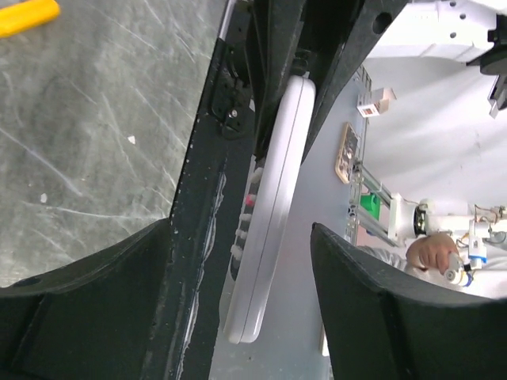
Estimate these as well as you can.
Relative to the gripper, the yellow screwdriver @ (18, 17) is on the left.
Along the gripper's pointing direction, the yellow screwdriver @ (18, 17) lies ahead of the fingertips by 187 mm.
